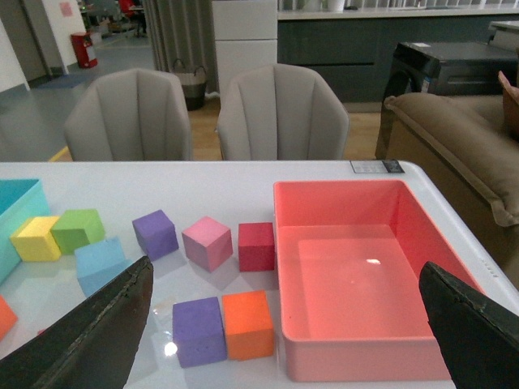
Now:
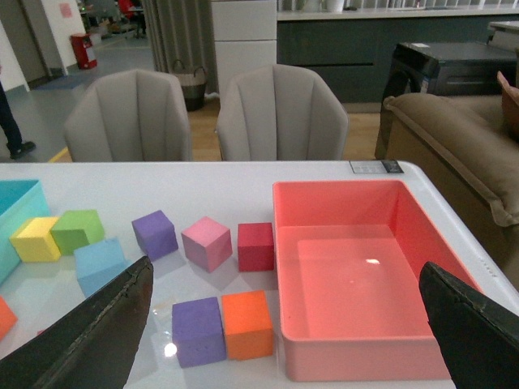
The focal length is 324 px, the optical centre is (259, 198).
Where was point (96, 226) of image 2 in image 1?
[96, 225]
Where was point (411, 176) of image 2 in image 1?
[412, 175]
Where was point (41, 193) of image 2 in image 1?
[42, 192]
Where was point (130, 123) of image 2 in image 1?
[130, 122]
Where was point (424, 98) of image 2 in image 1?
[425, 98]
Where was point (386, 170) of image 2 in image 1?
[387, 170]
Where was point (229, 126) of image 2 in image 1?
[230, 125]
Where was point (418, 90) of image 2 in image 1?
[419, 90]
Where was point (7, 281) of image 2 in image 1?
[7, 281]
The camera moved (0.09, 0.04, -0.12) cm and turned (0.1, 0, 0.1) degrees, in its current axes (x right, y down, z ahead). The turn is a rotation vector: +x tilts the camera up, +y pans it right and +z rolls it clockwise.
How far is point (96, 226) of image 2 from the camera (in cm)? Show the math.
Same point in image 1: (96, 225)
Lens distortion: small
With the camera's turn undone = (96, 225) rotated by (-0.1, 0, -0.1) degrees = (96, 226)
Parallax in x = 96 - 96 = 0 px, too small to triangulate
Depth by eye ≈ 62.2 cm
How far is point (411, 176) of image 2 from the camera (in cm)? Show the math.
Same point in image 1: (412, 175)
Lens distortion: small
With the camera's turn undone = (412, 175) rotated by (-0.1, 0, -0.1) degrees = (412, 175)
Parallax in x = 412 - 411 = 1 px, too small to triangulate
Depth by eye ≈ 83.8 cm
